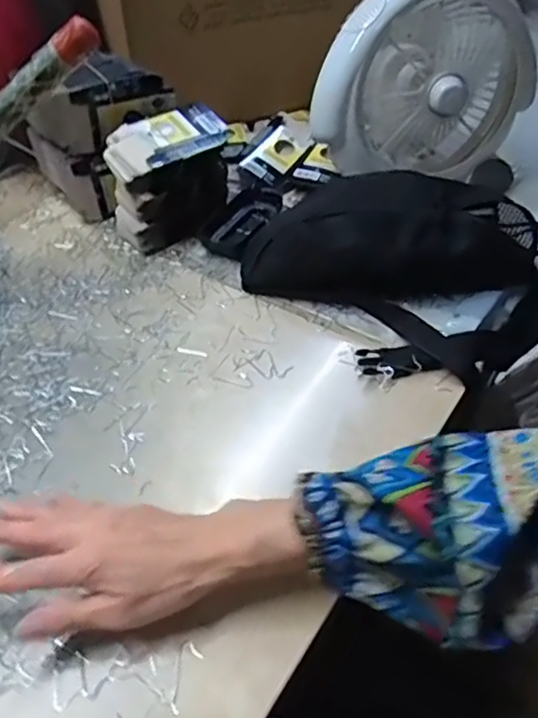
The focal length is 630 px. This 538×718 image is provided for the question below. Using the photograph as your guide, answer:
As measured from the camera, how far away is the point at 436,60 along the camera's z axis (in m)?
0.698

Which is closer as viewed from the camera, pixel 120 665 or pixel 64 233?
pixel 120 665

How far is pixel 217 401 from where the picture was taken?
53.2 centimetres

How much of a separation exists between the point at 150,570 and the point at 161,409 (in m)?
0.169

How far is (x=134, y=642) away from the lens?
0.397 metres

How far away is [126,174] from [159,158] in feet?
0.124

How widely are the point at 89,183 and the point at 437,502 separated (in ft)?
1.712

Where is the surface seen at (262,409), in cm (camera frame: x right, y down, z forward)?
(-0.5, 4.1, 52.5)

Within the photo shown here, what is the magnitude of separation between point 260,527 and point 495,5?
56.7 centimetres

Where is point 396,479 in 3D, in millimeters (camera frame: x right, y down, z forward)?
(72, 68, 359)

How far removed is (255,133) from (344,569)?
59.4 centimetres

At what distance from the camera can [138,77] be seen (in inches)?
25.24

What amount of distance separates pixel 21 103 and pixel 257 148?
1.110 ft

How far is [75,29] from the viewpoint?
466 mm

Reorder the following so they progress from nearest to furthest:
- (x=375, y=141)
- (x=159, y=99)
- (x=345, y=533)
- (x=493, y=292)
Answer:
(x=345, y=533) → (x=493, y=292) → (x=159, y=99) → (x=375, y=141)

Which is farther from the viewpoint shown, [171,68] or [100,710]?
[171,68]

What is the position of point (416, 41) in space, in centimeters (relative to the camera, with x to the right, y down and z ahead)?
(16.5, -35.5, 68.3)

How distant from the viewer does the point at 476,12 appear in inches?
24.97

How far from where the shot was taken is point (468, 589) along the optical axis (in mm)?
332

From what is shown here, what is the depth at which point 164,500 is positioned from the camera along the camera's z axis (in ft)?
1.535

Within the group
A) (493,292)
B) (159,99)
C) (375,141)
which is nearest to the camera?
(493,292)

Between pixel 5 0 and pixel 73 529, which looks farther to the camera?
pixel 5 0

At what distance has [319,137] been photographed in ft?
2.169
